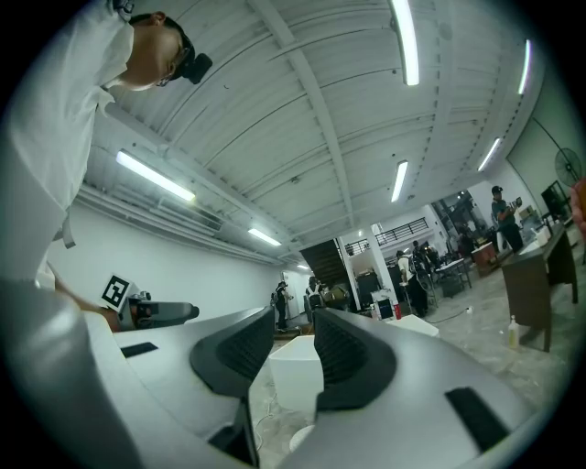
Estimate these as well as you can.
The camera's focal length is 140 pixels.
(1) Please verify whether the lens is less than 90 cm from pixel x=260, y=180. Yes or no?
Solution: No.
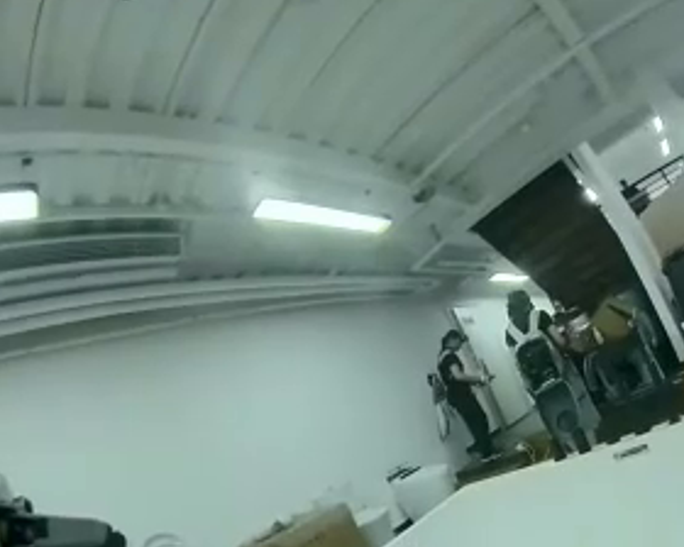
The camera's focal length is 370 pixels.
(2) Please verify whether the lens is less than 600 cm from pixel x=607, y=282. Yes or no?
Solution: Yes.
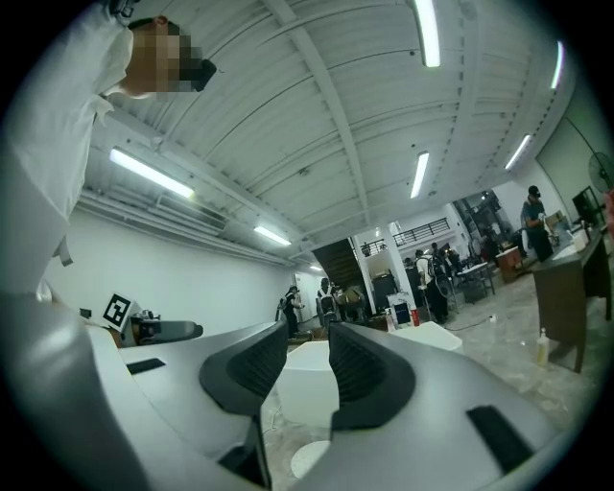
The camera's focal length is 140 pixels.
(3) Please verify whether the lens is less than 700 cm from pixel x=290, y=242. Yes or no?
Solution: Yes.
